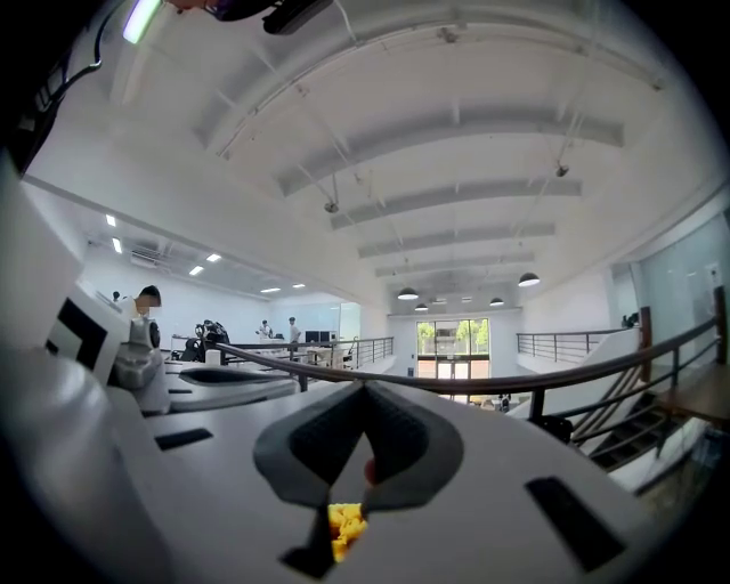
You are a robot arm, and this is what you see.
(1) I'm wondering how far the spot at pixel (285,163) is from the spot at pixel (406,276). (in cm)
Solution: 498.5
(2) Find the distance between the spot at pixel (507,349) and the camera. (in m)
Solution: 5.561
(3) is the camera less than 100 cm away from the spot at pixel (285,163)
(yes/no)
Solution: no
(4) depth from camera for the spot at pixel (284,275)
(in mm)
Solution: 2804
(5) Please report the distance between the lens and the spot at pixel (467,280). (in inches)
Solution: 235.6
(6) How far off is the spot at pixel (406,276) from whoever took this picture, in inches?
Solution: 241.6
